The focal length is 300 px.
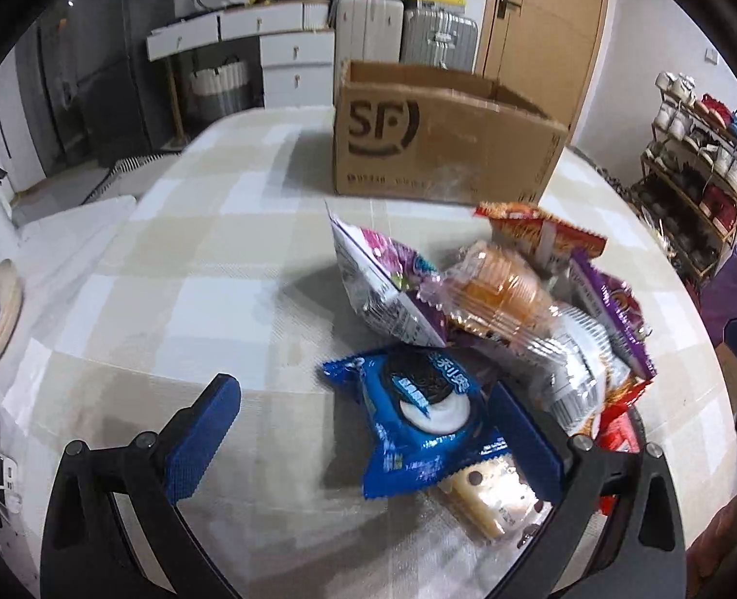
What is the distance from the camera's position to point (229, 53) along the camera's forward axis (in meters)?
1.14

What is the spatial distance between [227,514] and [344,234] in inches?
6.23

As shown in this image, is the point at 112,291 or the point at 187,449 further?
the point at 112,291

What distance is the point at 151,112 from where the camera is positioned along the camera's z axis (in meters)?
1.19

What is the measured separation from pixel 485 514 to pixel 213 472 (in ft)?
0.46

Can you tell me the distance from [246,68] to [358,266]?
6.045 ft

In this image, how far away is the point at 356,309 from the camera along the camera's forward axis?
16.4 centimetres

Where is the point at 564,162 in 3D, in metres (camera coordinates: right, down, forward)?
(0.381, -0.260, 0.440)

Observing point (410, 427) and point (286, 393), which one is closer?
point (410, 427)

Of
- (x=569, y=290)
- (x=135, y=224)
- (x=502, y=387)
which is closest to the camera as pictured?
(x=502, y=387)

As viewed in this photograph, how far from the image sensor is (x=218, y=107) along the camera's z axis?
50.59 inches

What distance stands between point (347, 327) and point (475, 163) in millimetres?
187

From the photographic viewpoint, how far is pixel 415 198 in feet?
0.90

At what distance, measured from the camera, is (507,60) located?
1.53m

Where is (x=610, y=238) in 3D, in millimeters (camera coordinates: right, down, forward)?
(330, -80, 299)

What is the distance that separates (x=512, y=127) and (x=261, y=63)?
5.201 feet

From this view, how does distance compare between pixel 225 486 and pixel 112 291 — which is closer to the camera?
pixel 225 486

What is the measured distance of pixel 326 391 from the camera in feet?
0.52

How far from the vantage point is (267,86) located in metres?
1.26

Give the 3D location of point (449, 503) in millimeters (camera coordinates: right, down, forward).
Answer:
(42, 106, 124)

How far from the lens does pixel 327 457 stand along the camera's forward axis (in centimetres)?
13.7

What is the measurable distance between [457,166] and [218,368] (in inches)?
9.87

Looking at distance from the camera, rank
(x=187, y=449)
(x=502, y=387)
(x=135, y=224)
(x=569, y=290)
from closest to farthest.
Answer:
(x=187, y=449) → (x=502, y=387) → (x=569, y=290) → (x=135, y=224)
